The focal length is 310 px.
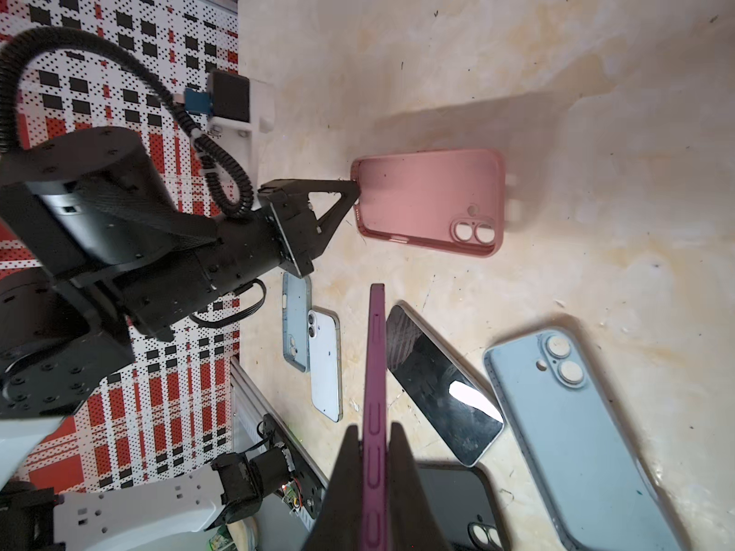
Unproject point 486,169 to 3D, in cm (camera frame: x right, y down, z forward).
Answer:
(8.5, -7.1, 22.0)

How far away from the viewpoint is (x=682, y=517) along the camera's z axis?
0.19 m

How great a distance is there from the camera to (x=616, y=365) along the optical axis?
20.2cm

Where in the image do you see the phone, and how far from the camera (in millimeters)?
(376,343), 125 millimeters

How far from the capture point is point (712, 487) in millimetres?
175

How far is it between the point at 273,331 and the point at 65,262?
1.402ft

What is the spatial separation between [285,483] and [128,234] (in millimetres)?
522

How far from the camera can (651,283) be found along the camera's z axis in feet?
0.60

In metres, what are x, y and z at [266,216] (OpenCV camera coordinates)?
(-0.079, -0.043, 0.242)

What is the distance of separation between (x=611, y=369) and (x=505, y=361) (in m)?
0.07

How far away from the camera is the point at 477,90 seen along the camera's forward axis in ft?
0.82

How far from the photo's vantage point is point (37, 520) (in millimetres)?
308

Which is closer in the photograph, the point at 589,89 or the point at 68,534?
the point at 589,89

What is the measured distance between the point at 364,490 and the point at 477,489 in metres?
0.27

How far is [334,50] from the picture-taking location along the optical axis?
0.37 meters

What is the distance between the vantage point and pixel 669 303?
0.589 ft

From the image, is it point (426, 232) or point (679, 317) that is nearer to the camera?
point (679, 317)

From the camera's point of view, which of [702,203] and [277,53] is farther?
[277,53]
